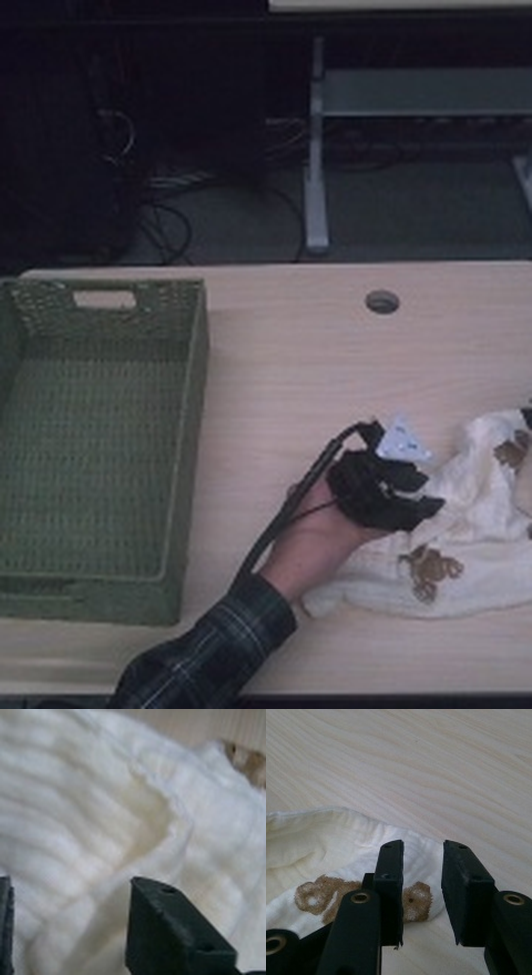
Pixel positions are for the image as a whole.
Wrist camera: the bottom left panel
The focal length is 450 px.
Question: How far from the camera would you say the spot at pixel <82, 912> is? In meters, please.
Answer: 0.134 meters.

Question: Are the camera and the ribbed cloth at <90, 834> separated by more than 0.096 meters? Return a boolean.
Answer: True

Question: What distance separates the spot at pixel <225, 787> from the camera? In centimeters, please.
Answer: 18.6 centimeters.

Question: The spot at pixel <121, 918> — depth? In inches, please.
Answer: 5.2 inches.

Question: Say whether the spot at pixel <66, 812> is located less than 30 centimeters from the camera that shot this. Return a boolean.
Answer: True

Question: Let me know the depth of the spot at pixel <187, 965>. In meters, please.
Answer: 0.076 meters.

